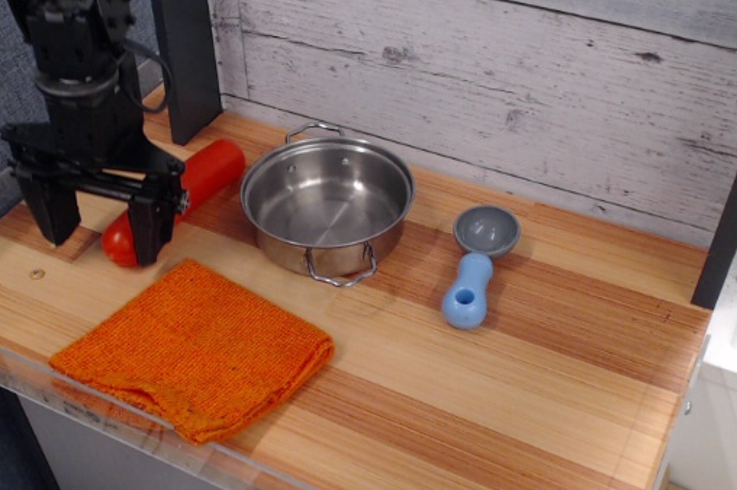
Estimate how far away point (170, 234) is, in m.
0.500
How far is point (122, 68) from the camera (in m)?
0.443
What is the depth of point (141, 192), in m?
0.459
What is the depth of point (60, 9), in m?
0.402
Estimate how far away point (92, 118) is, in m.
0.430
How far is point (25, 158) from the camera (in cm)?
47.1
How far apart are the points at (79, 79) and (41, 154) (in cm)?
7.1
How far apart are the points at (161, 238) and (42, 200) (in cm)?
6.7
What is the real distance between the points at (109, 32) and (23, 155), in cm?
10.2
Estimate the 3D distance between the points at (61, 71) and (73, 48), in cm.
1.5
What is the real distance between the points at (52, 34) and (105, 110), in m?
0.046
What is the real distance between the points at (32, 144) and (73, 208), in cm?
5.8
